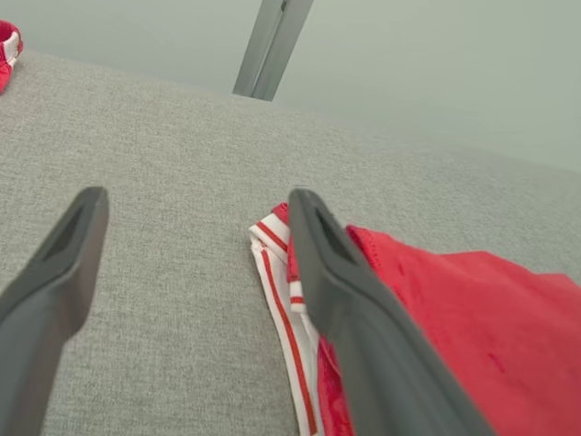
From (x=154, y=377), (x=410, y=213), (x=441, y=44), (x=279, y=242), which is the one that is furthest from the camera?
(x=441, y=44)

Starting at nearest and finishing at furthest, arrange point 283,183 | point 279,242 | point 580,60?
point 279,242 < point 283,183 < point 580,60

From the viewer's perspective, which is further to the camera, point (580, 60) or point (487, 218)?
point (580, 60)

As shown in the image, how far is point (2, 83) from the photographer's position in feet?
0.938

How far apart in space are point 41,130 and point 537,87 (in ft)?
2.868

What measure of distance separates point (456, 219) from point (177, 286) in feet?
0.809

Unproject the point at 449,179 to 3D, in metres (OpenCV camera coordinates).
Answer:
(0.141, -0.037, 0.447)

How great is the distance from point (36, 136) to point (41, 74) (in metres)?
0.110

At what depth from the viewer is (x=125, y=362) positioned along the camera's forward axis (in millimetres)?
188

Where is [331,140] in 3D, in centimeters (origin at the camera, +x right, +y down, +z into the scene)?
(3.7, -7.3, 43.0)

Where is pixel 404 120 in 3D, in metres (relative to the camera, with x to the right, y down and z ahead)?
(0.203, -0.181, 0.871)

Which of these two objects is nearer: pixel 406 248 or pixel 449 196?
pixel 406 248

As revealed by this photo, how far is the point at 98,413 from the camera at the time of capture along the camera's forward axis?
17.0 centimetres

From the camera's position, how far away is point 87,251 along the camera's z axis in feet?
0.258

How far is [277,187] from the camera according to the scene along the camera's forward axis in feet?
1.066

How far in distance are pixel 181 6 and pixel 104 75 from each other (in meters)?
0.324

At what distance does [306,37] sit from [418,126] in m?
0.284

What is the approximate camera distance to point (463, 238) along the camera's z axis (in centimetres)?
36.8

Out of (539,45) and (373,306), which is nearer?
(373,306)

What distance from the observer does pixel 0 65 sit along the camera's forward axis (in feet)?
0.969

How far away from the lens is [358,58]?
30.36 inches

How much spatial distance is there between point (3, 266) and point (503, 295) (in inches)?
9.38

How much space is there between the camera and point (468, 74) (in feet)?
2.749
